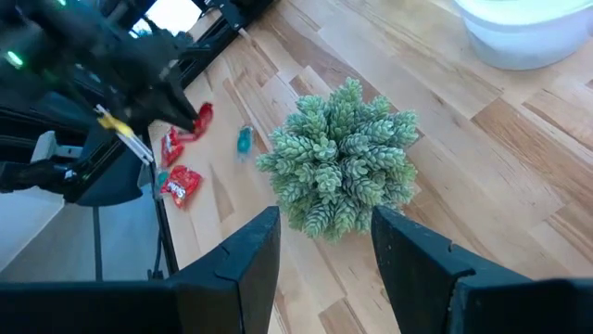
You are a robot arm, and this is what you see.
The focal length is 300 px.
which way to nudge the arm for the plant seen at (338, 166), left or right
right
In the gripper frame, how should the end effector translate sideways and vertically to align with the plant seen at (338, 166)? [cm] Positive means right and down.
[2.0, 3.2]
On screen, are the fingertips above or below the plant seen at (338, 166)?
below
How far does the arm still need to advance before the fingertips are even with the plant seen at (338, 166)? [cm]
14.0
